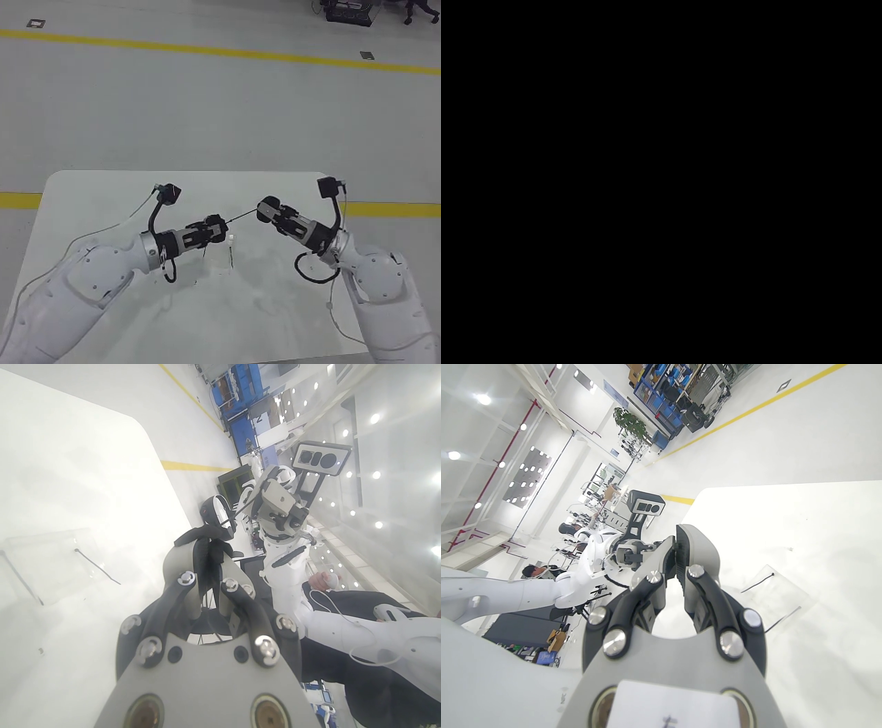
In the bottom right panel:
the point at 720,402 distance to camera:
10.6 ft
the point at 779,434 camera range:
5.1 ft
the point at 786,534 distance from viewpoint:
1.2 ft
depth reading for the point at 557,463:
18.2 ft
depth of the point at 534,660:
11.0 ft
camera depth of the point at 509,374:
13.2 ft
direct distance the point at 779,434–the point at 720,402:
8.0 ft
